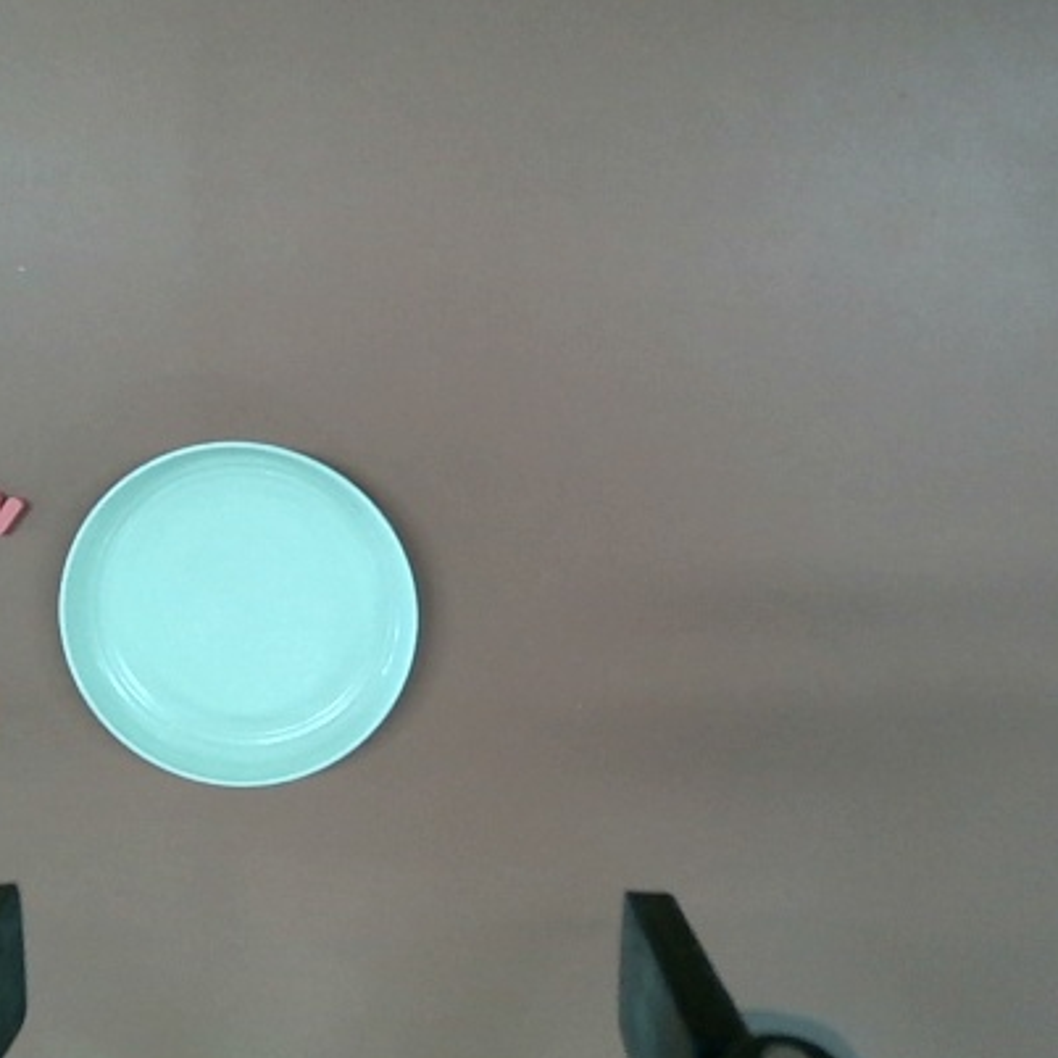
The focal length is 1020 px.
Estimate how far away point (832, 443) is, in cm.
57.0
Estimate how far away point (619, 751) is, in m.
0.607
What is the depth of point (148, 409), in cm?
56.9
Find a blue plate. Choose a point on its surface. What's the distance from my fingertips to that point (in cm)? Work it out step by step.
Where the fingertips would meet: pixel (331, 914), depth ~ 16.4 cm
Blue plate: pixel (238, 590), depth ~ 58.4 cm
Ahead = object depth - fingertip depth = 58.4 - 16.4 = 42.0 cm
Right of the fingertips ~ -8.1 cm
Down from the fingertips ~ -3.3 cm
Total distance = sqrt(ahead**2 + right**2 + down**2) = sqrt(42.0**2 + (-8.1)**2 + (-3.3)**2) = 42.9 cm
